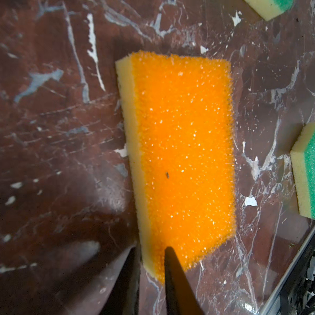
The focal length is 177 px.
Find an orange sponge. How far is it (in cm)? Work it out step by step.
Pixel: (184, 152)
Opposite edges: (171, 54), (199, 261)
Span in pixels = √((199 - 171)² + (261 - 54)²) = 209 px
Physical span ≈ 11.3 cm
Distance = focal length × physical span / span in pixels = 177 × 11.3 / 209 = 9.6 cm
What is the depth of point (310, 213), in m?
0.261
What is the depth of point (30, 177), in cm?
7.5
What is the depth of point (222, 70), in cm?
10.8
